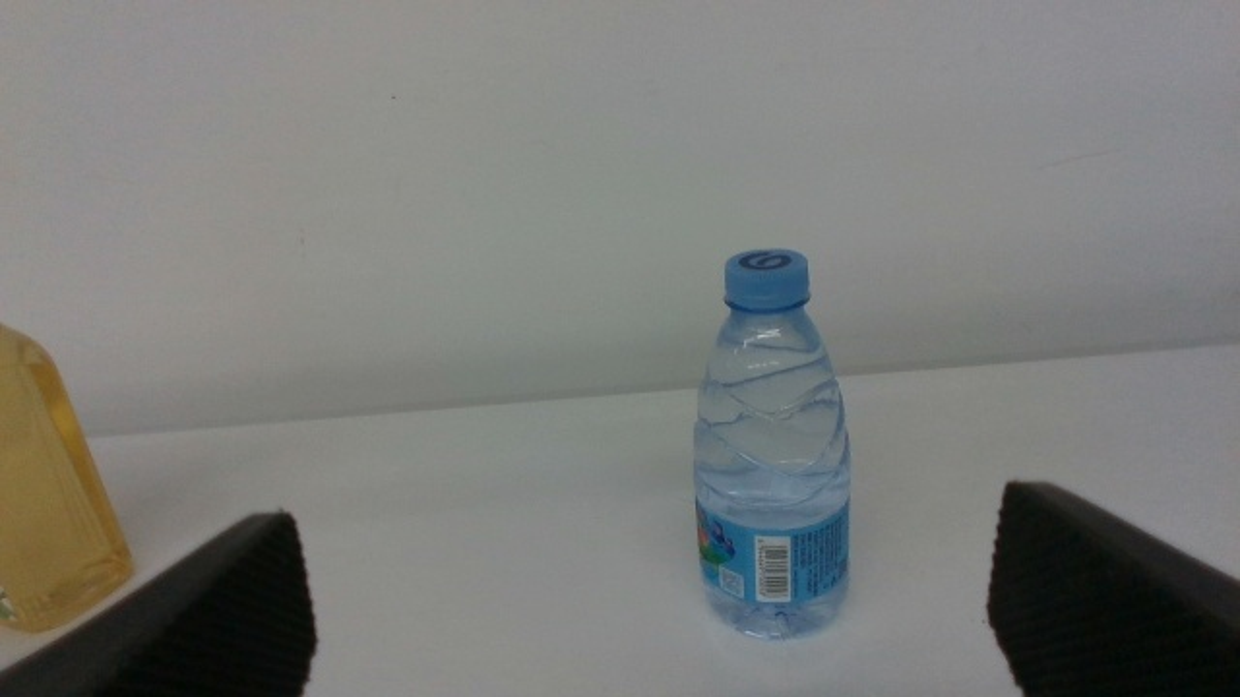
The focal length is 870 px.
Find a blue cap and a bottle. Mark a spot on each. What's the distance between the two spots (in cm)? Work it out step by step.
Blue cap: at (764, 272), depth ~ 31.2 cm
Bottle: at (772, 467), depth ~ 33.2 cm
Difference across the image ~ 7.3 cm
Depth difference = 33.2 - 31.2 = 2.0 cm
Straight-line distance = sqrt(difference across the image**2 + depth difference**2) = sqrt(7.3**2 + 2.0**2) = 7.6 cm
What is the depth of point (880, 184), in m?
0.596
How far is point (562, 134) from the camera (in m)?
0.584
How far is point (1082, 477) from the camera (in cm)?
46.4
